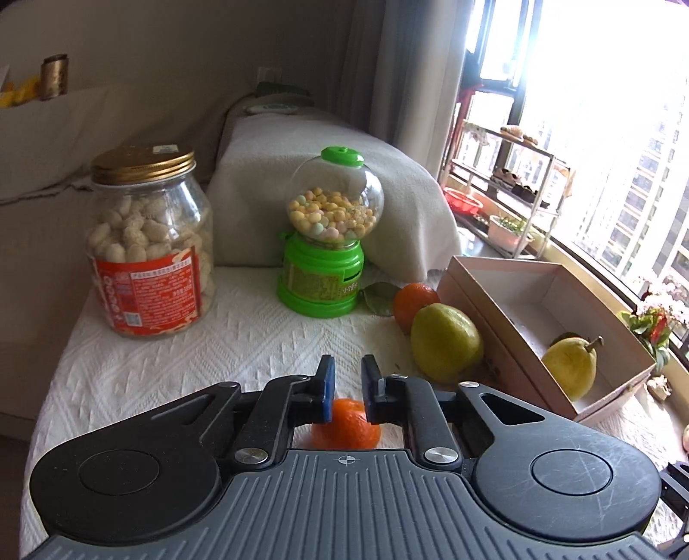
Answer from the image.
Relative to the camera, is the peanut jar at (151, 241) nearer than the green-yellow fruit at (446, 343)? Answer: yes
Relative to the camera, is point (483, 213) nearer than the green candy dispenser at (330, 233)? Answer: no
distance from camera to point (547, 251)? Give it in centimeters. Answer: 189.4 cm
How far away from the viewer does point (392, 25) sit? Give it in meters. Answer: 0.414 m
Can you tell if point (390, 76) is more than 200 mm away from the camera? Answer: yes
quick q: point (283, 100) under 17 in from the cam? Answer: no
